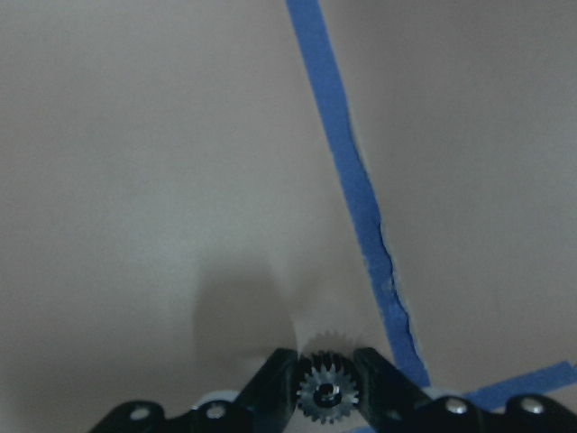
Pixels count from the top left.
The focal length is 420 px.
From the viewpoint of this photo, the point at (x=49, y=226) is 14.1 centimetres away.
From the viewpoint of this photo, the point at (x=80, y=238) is 14.2 centimetres away.
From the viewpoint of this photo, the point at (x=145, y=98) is 13.6 centimetres away.
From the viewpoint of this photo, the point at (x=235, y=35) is 13.4 centimetres away.
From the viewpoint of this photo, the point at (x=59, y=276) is 14.4 centimetres away.
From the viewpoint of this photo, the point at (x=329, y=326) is 14.7 centimetres away.
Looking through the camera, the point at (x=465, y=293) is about 14.7 centimetres away.
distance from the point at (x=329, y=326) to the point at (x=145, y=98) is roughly 9.9 centimetres
